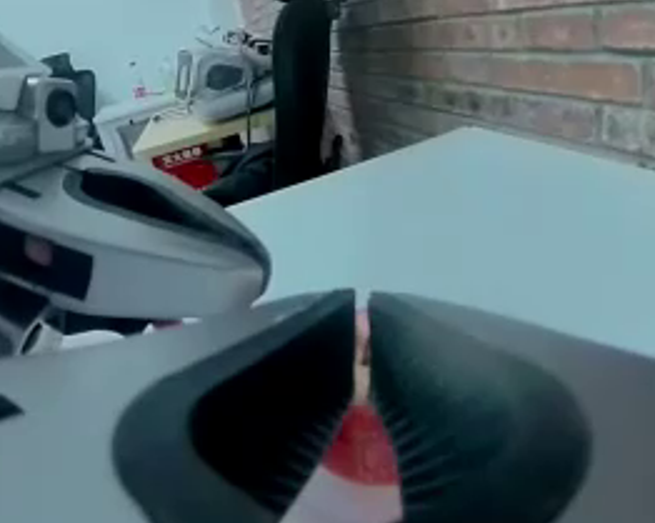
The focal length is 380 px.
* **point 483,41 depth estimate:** 463 millimetres
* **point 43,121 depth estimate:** 142 millimetres
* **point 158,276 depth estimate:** 137 millimetres
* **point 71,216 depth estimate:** 128 millimetres
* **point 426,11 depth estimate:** 541 millimetres
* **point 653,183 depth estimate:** 317 millimetres
